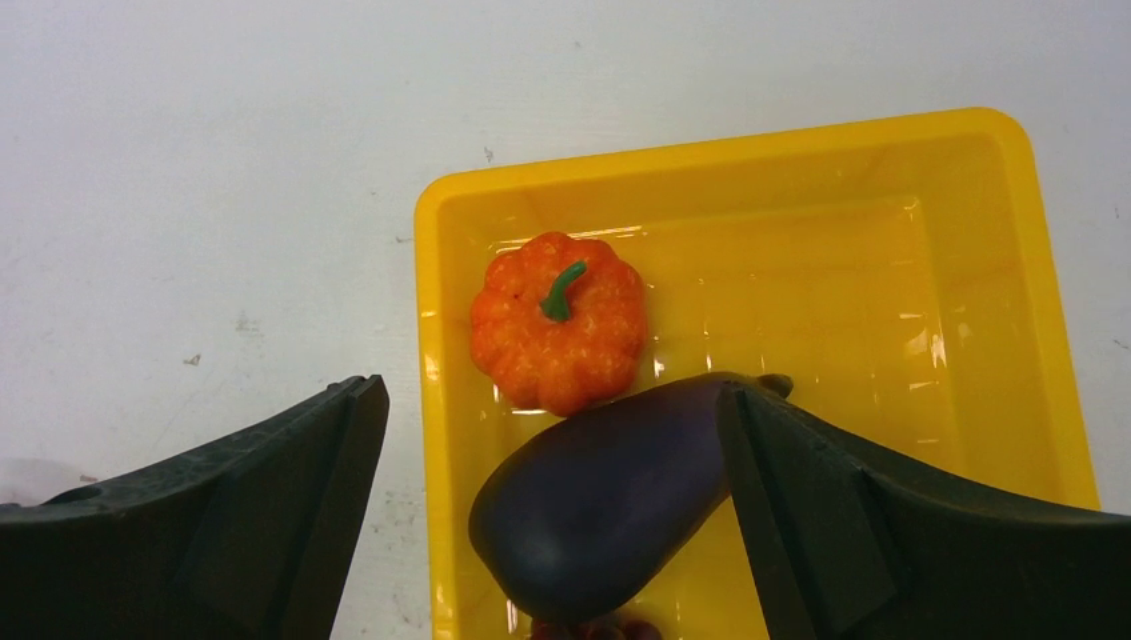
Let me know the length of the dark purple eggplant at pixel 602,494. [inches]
5.1 in, roughly.
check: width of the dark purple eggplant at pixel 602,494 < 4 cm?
No.
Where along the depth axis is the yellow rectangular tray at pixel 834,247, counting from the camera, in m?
Maybe 0.280 m.
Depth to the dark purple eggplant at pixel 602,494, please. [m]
0.218 m, roughly.
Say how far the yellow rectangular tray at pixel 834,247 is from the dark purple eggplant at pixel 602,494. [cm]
Straight line: 16.7 cm.
